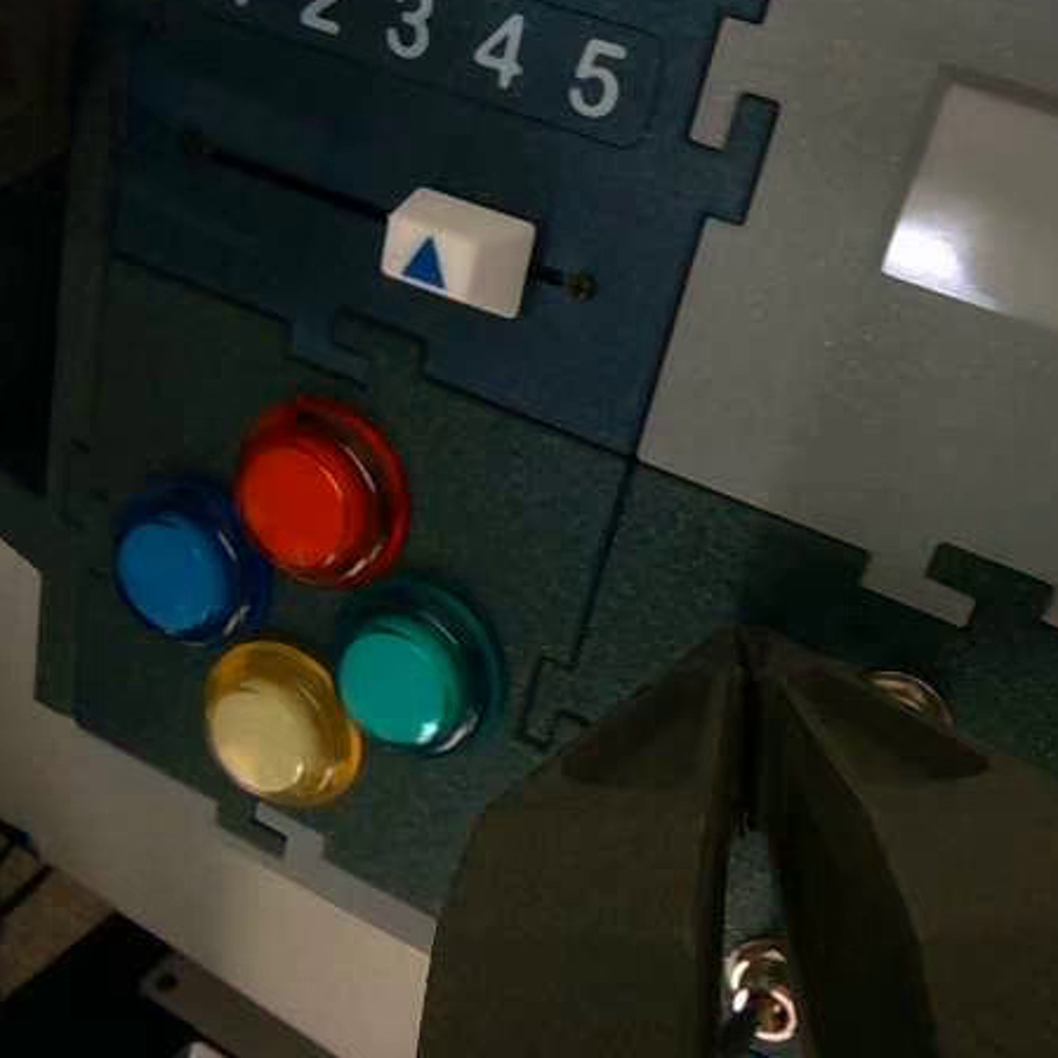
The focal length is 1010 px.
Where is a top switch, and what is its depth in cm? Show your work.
Pixel: (460, 246)
Endpoints: (386, 225), (526, 274)
Span in the image = √((526 - 386)² + (274 - 225)²) = 148 px
Real span ≈ 2.0 cm
Depth = focal length × real span / span in the image = 1010 × 2.0 / 148 = 13.6 cm
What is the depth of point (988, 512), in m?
0.131
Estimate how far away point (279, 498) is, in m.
0.158
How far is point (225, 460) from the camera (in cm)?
16.9
